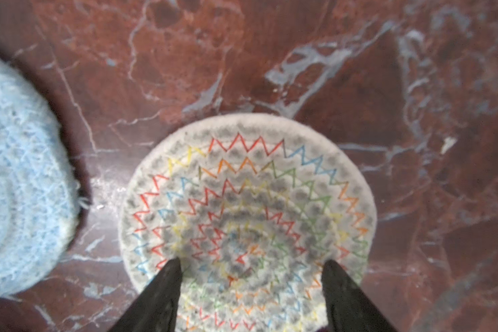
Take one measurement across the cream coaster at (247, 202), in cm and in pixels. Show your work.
Physical size ≈ 10.2 cm
Edges: (119, 226), (375, 226)
Size in the image = 375 - 119 = 256 px
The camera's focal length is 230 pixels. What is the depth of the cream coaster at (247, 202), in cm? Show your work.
Depth = focal length · physical size / size in the image = 230 · 10.2 / 256 = 9.2 cm
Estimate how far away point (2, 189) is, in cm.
9.1
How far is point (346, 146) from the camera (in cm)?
8.8
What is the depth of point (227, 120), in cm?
8.0
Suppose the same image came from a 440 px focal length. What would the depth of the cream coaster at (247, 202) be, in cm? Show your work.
Depth = focal length · physical size / size in the image = 440 · 10.2 / 256 = 17.5 cm
